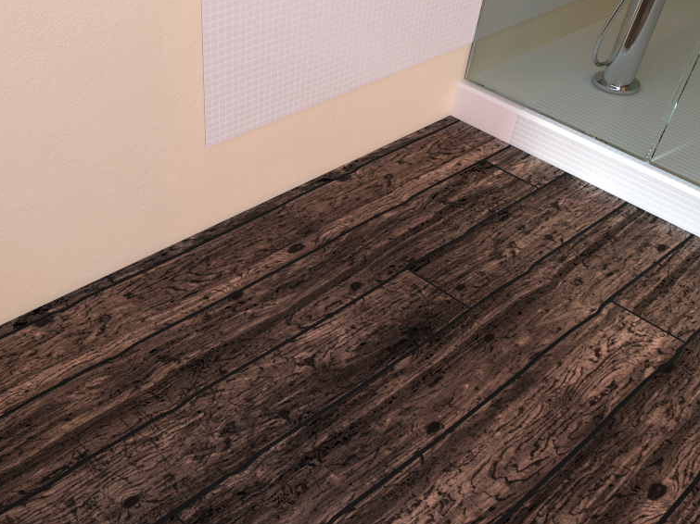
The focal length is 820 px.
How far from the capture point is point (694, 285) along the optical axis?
7.22 feet

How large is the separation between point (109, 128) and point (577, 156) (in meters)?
1.43

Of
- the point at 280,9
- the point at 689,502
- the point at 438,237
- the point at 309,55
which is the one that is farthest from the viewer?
the point at 438,237

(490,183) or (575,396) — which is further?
(490,183)

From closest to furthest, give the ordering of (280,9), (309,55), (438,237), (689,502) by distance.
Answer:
1. (689,502)
2. (280,9)
3. (309,55)
4. (438,237)

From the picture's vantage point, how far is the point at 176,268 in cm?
206

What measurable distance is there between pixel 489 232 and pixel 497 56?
64 cm

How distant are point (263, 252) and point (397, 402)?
583 millimetres

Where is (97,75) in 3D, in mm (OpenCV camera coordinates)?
(-514, -381, 1657)

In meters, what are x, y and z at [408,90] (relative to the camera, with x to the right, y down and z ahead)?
(0.18, -0.53, 2.53)

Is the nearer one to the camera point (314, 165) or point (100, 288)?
point (100, 288)

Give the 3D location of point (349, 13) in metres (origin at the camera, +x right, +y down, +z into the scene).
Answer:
(0.00, -0.64, 2.12)

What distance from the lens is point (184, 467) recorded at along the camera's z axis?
1.62 meters

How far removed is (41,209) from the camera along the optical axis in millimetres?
1745

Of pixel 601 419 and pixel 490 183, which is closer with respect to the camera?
pixel 601 419

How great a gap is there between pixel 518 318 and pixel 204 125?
0.90 meters

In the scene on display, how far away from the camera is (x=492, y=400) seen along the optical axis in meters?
1.83

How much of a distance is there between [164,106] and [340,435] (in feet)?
2.71

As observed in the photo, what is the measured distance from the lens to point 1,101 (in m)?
1.53

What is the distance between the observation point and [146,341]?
6.10ft

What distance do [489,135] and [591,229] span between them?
538 millimetres

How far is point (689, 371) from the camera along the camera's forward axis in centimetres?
195

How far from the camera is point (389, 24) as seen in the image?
7.45 feet
